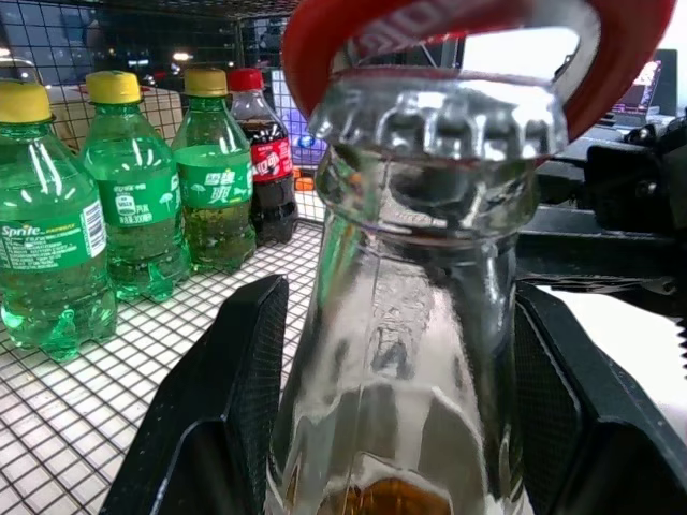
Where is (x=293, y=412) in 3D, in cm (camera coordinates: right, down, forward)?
(-1.0, 3.0, 8.2)

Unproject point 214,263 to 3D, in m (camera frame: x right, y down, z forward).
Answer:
(-0.112, 0.004, 0.366)

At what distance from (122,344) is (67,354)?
0.032 m

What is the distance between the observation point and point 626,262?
102mm

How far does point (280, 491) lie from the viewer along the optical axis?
0.282 feet

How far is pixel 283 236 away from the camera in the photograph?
1.391ft

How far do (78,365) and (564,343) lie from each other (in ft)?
0.943

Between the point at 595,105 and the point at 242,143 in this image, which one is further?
the point at 242,143

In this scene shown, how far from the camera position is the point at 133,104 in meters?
0.277

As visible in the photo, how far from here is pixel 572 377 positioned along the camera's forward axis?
6.4 cm

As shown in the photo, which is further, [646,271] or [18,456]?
[18,456]

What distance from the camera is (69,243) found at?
0.236m

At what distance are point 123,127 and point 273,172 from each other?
13.4 cm

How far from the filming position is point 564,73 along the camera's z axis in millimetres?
66

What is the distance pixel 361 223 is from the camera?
0.239 ft

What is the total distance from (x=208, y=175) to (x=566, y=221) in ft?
0.902

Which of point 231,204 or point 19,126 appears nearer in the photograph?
point 19,126
